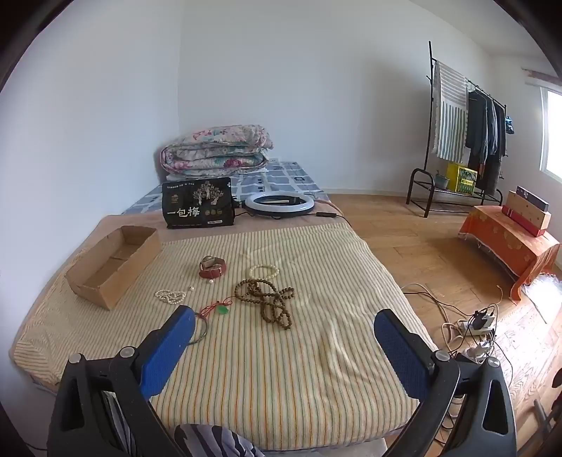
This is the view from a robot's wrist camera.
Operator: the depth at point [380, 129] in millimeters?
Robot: Depth: 1670mm.
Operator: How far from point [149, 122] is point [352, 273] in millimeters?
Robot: About 1407mm apart.
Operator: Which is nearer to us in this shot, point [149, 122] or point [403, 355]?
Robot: Pretty sure it's point [403, 355].
